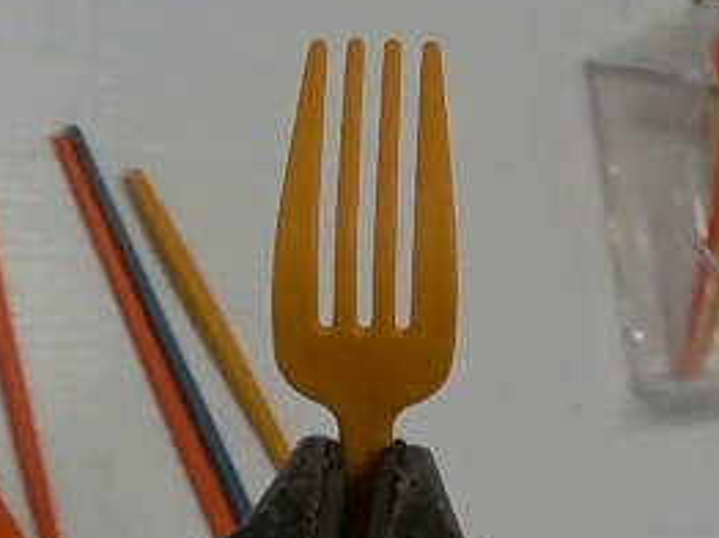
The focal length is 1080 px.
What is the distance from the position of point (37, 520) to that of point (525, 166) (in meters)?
0.24

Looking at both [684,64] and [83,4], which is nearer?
[83,4]

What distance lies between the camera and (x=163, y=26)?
1.191 ft

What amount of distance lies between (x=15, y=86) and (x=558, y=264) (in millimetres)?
228

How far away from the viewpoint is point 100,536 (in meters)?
0.32

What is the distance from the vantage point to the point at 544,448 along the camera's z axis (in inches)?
16.76

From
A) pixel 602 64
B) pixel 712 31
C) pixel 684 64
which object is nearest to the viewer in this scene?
pixel 712 31

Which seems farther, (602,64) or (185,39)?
(602,64)

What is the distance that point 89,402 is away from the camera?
1.054 ft

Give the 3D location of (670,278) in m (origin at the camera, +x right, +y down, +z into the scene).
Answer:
(0.144, 0.005, 0.492)

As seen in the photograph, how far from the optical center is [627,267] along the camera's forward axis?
475 mm

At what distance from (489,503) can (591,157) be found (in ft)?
0.54

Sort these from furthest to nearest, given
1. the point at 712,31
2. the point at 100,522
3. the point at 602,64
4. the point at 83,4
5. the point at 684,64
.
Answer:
the point at 684,64 → the point at 602,64 → the point at 712,31 → the point at 83,4 → the point at 100,522

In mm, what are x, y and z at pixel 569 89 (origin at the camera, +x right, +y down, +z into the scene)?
(92, -78, 475)

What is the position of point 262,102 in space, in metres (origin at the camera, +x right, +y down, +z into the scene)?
(-0.033, -0.057, 0.380)

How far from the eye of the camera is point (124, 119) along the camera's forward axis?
1.141 ft

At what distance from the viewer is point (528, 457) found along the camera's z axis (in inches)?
16.53

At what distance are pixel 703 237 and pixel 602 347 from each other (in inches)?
2.71

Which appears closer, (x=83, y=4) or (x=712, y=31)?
(x=83, y=4)

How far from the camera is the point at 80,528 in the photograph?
1.025ft

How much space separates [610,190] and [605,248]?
2.7 cm

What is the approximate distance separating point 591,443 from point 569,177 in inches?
4.50

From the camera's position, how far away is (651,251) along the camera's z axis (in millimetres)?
488
